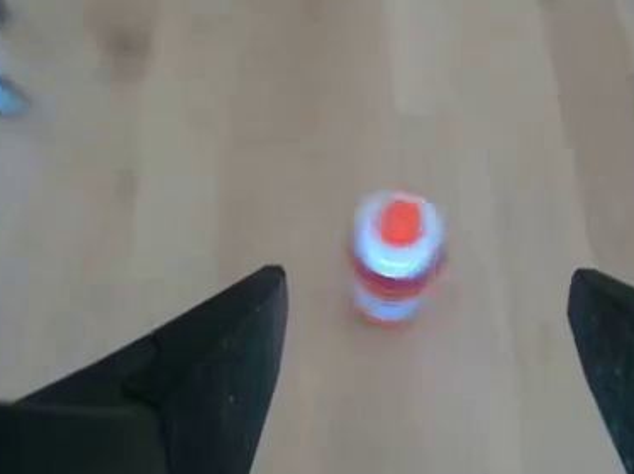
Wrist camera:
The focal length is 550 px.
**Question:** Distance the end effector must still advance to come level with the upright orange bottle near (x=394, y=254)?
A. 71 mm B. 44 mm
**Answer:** A.

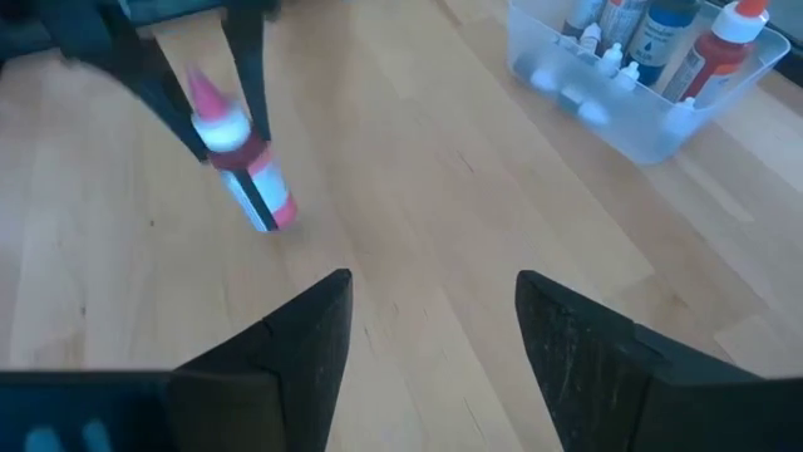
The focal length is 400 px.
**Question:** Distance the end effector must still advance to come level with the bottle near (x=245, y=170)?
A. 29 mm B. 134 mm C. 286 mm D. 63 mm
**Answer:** B.

